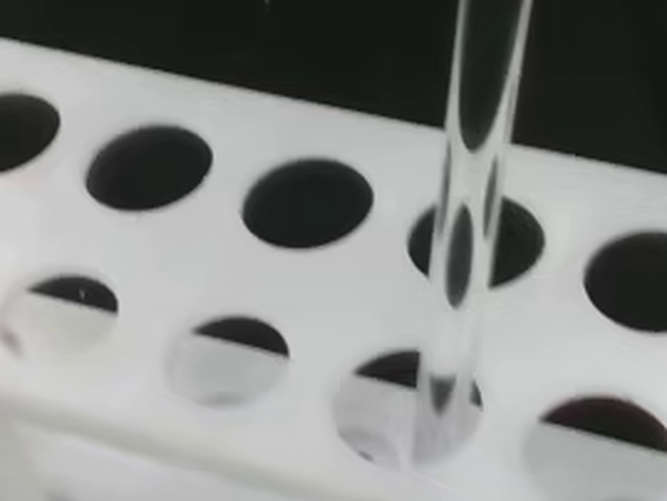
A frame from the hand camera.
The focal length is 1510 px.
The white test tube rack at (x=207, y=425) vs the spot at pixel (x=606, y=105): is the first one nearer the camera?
yes
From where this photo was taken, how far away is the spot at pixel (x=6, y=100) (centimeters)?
26.9 centimeters
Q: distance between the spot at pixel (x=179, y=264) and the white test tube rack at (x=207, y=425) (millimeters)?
31 millimeters
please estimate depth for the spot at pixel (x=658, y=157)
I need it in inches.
14.2 inches
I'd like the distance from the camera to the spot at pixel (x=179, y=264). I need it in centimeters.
23.6 centimeters
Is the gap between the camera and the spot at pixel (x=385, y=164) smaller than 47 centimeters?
yes
